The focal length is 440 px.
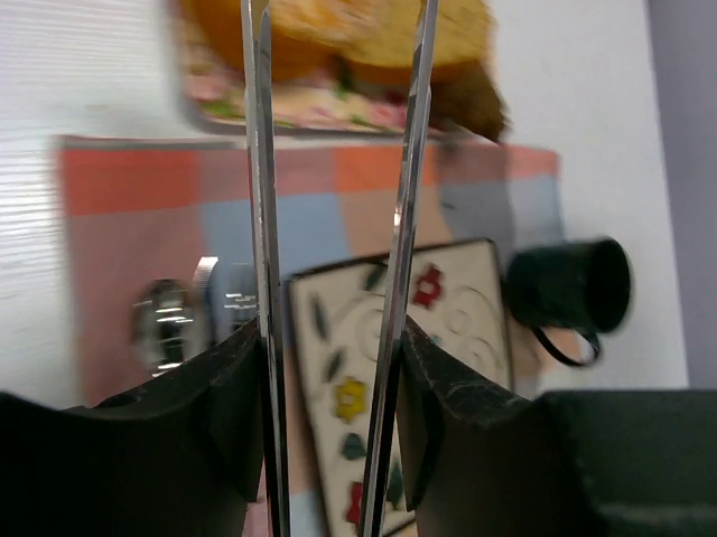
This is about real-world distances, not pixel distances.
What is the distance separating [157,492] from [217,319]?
0.736 feet

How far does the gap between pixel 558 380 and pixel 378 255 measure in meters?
0.28

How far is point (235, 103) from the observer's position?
0.960 ft

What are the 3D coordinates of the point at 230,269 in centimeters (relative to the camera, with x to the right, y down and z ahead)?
(-7.8, -0.2, 28.5)

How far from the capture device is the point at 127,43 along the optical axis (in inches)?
10.21

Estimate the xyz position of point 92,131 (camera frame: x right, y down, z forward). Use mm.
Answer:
(-147, -81, 249)

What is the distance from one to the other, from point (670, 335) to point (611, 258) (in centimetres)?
33.8

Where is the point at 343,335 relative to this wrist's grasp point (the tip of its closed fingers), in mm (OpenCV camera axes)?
(0, 29, 173)

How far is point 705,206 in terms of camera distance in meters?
0.66

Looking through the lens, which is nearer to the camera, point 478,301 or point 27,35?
point 27,35

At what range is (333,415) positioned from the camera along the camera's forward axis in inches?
12.36

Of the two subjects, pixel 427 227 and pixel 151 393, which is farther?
pixel 427 227

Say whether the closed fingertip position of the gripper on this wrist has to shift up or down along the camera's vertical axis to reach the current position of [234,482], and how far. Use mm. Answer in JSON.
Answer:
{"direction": "down", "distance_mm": 31}

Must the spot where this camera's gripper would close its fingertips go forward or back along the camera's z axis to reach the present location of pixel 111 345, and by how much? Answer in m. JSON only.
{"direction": "forward", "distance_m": 0.094}

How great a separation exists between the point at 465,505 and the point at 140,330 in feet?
0.75

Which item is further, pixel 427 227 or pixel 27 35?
pixel 427 227

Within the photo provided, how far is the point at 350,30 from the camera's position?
0.26 meters

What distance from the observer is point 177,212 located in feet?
0.87

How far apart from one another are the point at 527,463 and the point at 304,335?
0.856 ft

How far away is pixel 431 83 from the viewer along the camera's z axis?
34.8 centimetres

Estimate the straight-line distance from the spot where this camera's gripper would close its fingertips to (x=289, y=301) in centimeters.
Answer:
15.0

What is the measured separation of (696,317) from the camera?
0.69m

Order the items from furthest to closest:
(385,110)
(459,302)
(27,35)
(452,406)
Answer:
(459,302) → (385,110) → (27,35) → (452,406)

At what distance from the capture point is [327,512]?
30.7cm

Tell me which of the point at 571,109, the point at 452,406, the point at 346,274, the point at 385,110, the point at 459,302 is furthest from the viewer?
the point at 571,109

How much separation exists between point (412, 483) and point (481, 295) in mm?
314

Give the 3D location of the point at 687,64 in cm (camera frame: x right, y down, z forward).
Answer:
(50.5, -31.3, 65.2)
